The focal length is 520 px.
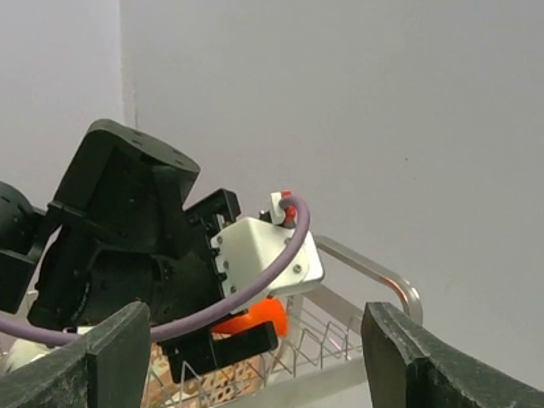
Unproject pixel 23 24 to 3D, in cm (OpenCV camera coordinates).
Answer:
(-38.2, -27.4, 82.2)

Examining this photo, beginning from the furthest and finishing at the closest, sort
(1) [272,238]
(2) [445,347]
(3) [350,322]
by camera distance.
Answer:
1. (3) [350,322]
2. (1) [272,238]
3. (2) [445,347]

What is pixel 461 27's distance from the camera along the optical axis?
0.648 metres

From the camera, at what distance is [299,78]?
0.795 m

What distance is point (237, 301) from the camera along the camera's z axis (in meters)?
0.304

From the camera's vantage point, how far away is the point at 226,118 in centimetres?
89.2

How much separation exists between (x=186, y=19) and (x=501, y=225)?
1.950 feet

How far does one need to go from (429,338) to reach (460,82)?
619 millimetres

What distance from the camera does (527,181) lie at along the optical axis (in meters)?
0.642

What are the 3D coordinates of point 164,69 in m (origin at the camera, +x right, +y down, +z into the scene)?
(-0.191, -0.238, 0.948)

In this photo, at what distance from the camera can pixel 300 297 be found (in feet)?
2.130

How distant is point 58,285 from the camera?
0.306 m

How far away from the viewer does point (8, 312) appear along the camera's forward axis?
0.292 m

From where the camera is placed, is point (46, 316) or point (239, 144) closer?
point (46, 316)

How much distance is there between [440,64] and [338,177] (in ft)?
0.710

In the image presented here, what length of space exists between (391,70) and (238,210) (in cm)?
39.7

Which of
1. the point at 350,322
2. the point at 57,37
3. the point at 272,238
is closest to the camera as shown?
the point at 272,238

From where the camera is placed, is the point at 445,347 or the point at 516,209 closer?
the point at 445,347

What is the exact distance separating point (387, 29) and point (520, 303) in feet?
1.326

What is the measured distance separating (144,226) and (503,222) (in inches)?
20.58

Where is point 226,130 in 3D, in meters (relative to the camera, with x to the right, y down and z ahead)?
(-0.077, -0.124, 0.897)

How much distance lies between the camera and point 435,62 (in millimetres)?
676

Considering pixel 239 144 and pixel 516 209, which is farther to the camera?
pixel 239 144
